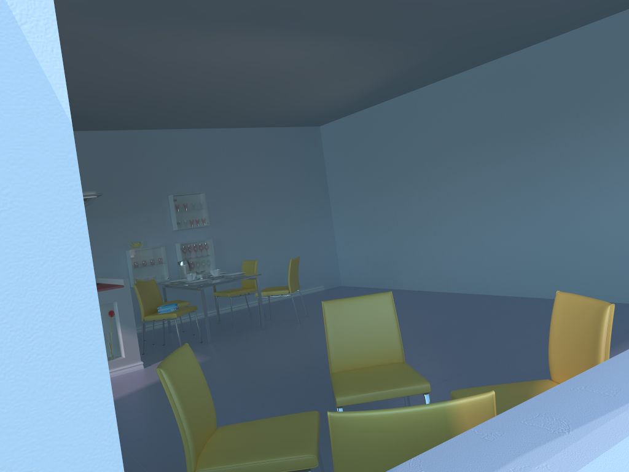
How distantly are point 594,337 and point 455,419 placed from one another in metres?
0.93

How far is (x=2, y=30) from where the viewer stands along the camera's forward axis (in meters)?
0.37

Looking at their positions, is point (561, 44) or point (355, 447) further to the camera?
point (561, 44)

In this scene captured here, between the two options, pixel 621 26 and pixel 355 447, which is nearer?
pixel 355 447

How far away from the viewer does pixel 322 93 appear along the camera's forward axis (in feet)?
20.4

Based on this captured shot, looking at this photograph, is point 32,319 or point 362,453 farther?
point 362,453

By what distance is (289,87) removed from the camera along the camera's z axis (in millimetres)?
5742

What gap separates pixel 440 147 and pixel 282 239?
2.71 m

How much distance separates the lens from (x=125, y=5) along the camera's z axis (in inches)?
127

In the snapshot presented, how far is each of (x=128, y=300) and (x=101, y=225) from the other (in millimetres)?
2135

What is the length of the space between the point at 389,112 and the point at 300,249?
2.39 m

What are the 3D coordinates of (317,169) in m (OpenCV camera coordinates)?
(0.05, -1.02, 8.37)

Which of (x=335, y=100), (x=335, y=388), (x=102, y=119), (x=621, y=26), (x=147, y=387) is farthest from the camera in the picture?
(x=335, y=100)

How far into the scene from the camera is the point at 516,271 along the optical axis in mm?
5665

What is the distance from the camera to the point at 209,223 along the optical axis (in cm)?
714

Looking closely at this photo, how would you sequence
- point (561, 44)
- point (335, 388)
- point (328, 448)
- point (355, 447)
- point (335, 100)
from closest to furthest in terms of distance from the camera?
point (355, 447), point (335, 388), point (328, 448), point (561, 44), point (335, 100)

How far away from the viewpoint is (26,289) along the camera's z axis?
0.37m

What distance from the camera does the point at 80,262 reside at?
1.29 feet

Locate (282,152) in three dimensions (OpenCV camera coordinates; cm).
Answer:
(-47, -123, 803)

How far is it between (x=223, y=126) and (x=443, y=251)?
334cm

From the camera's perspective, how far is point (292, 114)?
716 centimetres

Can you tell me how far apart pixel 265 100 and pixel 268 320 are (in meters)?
2.52

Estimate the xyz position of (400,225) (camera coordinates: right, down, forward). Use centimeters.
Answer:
(112, -14, 714)
